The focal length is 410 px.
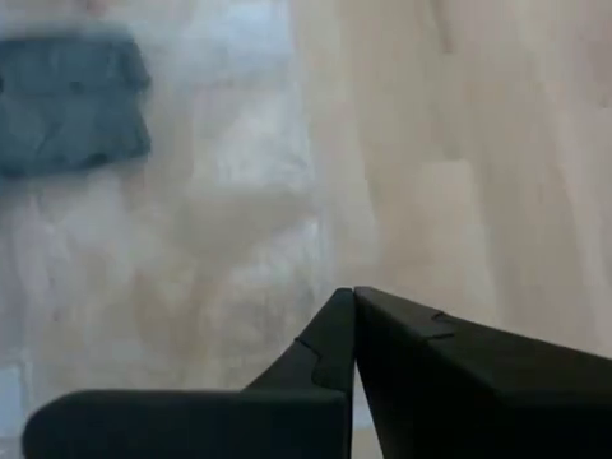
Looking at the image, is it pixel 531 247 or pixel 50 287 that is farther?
pixel 531 247

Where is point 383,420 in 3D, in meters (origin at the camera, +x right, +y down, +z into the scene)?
(0.013, 0.032, 0.069)

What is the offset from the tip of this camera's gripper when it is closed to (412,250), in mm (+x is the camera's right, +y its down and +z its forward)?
(28, -11, 48)

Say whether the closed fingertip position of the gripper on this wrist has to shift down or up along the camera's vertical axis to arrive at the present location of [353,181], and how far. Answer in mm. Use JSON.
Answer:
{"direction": "up", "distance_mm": 37}

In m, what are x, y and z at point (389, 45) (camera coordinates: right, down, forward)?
(0.034, -0.075, 0.168)

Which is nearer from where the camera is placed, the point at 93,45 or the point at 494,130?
the point at 93,45

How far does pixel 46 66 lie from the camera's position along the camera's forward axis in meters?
0.142

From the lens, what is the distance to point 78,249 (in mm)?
138

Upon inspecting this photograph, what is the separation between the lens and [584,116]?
17.9 cm

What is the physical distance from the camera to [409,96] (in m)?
0.166

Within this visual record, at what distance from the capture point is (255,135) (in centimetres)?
15.3

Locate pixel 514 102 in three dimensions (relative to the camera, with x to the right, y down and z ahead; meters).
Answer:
(0.089, -0.054, 0.174)

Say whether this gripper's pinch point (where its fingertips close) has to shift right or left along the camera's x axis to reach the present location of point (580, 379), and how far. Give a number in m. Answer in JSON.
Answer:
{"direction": "right", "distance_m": 0.019}

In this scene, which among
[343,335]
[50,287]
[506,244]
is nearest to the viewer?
[343,335]

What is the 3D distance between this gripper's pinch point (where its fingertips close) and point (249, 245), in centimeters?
5.2

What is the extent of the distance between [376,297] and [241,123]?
0.290ft

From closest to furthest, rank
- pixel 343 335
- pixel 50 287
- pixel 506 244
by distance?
pixel 343 335
pixel 50 287
pixel 506 244

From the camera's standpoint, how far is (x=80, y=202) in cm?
14.0

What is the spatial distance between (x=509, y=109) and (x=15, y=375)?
0.680 feet

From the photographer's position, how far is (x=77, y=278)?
136 mm

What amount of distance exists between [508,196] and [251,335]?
11.6cm

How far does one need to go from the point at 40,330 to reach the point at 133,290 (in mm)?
31

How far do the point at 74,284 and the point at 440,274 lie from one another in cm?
13.0

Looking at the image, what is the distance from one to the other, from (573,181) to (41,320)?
0.689 feet

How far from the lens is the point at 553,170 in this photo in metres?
0.173

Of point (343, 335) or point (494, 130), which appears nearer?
point (343, 335)

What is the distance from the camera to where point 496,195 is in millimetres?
167
